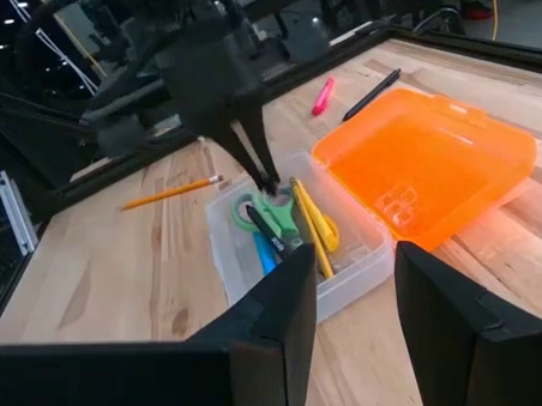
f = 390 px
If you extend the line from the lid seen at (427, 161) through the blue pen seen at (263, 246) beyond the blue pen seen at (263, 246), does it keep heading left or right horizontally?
left

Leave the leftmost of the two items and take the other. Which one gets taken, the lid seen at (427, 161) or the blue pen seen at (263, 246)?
the lid

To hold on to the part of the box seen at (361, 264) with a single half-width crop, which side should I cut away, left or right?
left

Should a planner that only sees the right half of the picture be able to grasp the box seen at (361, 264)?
yes

